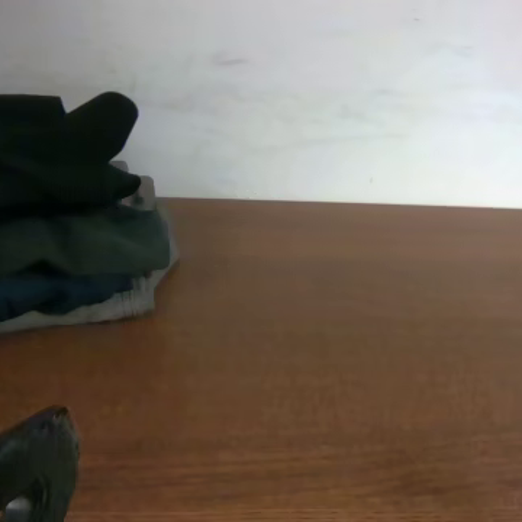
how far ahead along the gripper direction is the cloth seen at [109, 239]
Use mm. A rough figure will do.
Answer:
254 millimeters
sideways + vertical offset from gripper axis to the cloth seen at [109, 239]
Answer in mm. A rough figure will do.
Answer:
151 millimeters left and 69 millimeters down
